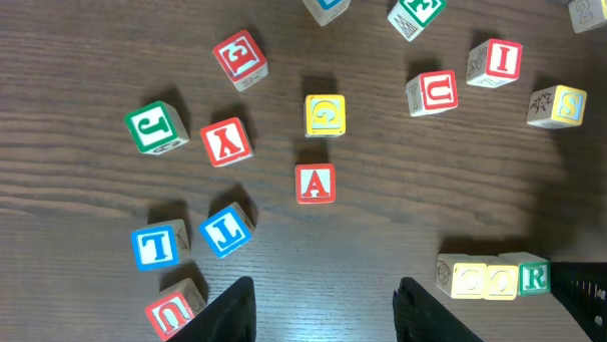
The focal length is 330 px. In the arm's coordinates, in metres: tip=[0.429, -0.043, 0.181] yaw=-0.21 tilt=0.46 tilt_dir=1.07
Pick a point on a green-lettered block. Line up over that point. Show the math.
Green-lettered block: pixel (533, 265)
Where the gripper would land: (290, 216)
Offset right in the picture ≈ 0.208 m
Offset up in the picture ≈ -0.040 m
Picture right, in the arm's axes = (cos(yaw), sin(yaw)) = (cos(-0.21), sin(-0.21)) = (0.978, -0.208)
Picture up, in the arm's axes = (-sin(yaw), cos(yaw)) = (0.208, 0.978)
Move = offset right × picture right + offset up × picture up = 0.208 × (0.978, -0.208) + (-0.040) × (0.208, 0.978) = (0.195, -0.082) m
Goal = tip + move = (0.429, -0.043) + (0.195, -0.082) = (0.624, -0.125) m
Length of the move = √(0.195² + (-0.082)²) = 0.212 m
Lined up to begin with (within 0.02 m)? 0.212 ≥ 0.02, so no
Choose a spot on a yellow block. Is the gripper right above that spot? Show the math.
Yellow block: pixel (326, 121)
Where the gripper would land: (290, 216)
Offset right in the picture ≈ 0.025 m
Offset up in the picture ≈ 0.077 m
Picture right, in the arm's axes = (cos(yaw), sin(yaw)) = (cos(-0.21), sin(-0.21)) = (0.978, -0.208)
Picture up, in the arm's axes = (-sin(yaw), cos(yaw)) = (0.208, 0.978)
Move = offset right × picture right + offset up × picture up = 0.025 × (0.978, -0.208) + 0.077 × (0.208, 0.978) = (0.040, 0.070) m
Goal = tip + move = (0.429, -0.043) + (0.040, 0.070) = (0.469, 0.027) m
Length of the move = √(0.040² + 0.070²) = 0.081 m
Lined up (within 0.02 m)? 0.081 ≥ 0.02, so no
